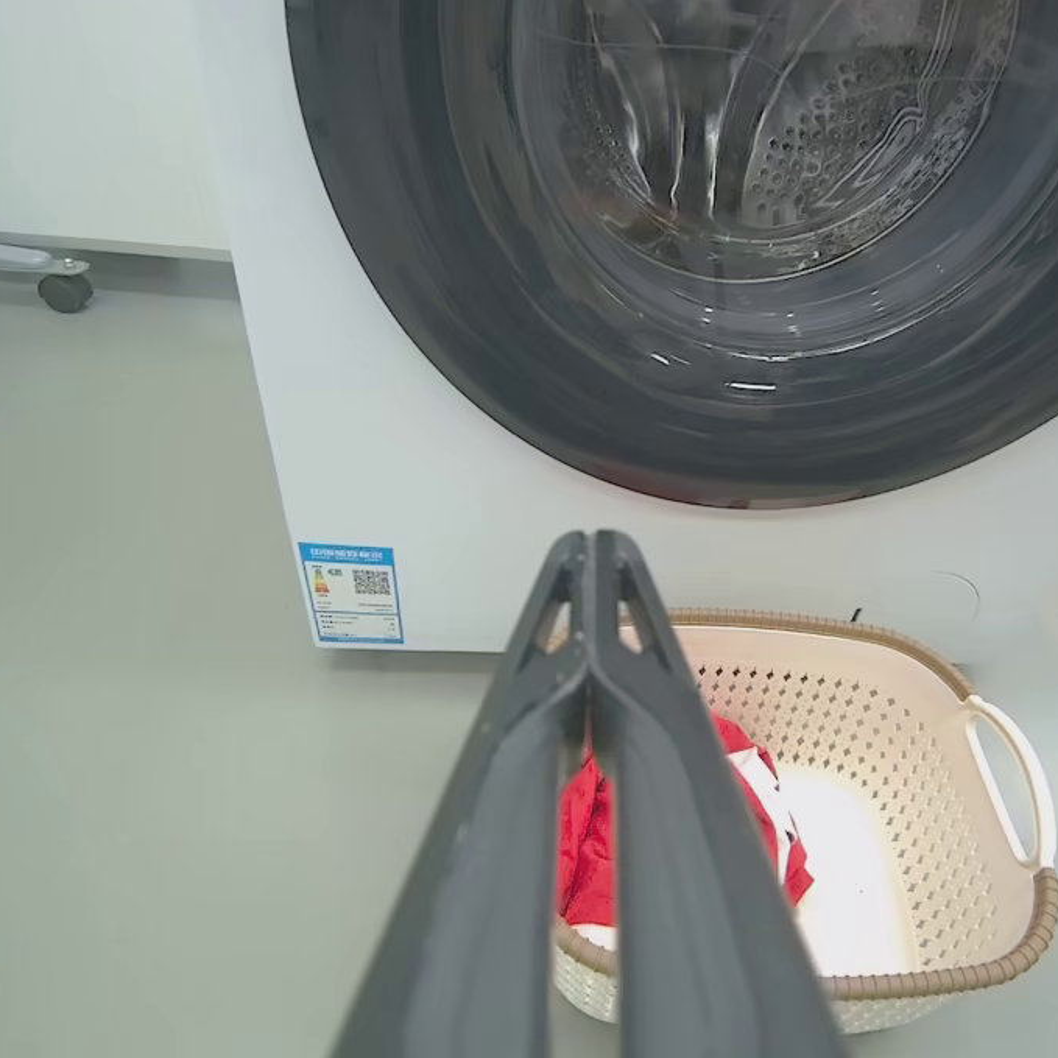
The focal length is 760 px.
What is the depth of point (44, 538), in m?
0.731
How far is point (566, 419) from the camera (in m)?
0.454
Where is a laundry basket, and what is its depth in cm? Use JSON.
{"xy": [893, 748], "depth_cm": 54.7}
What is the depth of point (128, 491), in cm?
80.1
